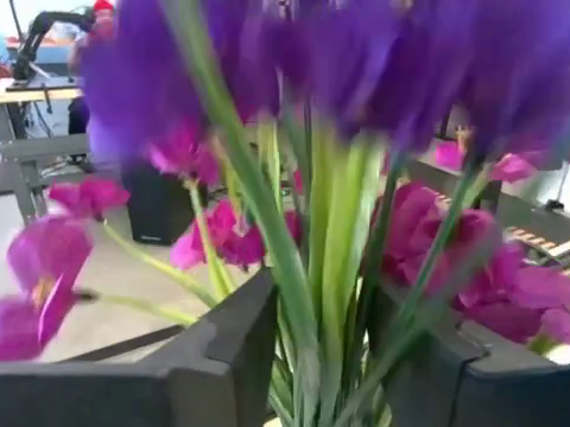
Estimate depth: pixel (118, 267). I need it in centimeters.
202 cm
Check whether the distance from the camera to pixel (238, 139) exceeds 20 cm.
No
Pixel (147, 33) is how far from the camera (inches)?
3 in
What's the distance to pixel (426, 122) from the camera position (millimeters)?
72 mm
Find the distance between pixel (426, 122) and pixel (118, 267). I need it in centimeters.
216 cm
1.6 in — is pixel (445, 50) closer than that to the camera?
No
